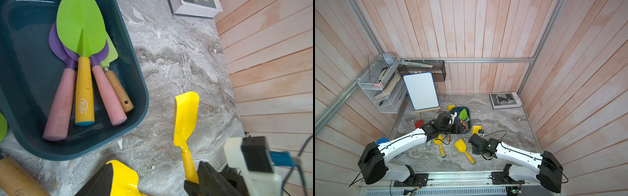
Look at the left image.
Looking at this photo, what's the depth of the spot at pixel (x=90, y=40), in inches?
8.2 inches.
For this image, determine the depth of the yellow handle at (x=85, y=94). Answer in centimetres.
17.8 centimetres.
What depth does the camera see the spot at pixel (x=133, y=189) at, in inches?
8.8 inches.
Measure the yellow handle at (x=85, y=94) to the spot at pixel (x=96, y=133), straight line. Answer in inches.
2.7 inches.
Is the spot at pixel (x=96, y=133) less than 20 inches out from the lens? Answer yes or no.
Yes.
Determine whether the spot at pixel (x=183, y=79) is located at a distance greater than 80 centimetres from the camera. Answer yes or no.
No.
